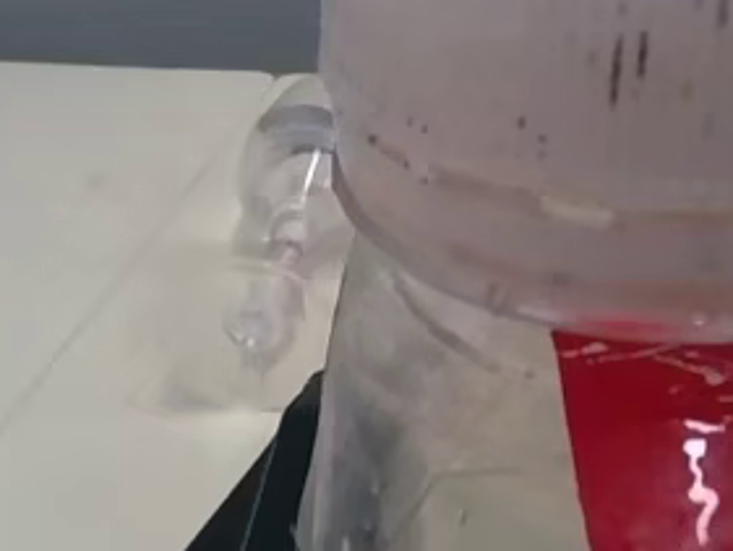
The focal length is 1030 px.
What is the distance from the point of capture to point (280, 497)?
0.234ft

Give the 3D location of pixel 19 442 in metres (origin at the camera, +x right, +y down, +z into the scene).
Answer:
(-0.123, 0.060, 0.387)

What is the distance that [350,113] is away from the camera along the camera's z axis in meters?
0.062

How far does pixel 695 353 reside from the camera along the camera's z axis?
0.185 ft

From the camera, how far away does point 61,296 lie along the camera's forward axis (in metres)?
0.463

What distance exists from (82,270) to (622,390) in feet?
1.453

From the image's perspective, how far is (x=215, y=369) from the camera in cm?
41.5

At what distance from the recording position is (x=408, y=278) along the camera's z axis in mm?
64

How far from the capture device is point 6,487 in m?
0.369

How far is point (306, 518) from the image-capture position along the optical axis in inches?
2.64

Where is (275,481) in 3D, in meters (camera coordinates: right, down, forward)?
(-0.006, 0.014, 0.073)

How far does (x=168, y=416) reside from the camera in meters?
0.395

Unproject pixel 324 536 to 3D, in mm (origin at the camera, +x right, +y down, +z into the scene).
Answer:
(-2, 16, 64)
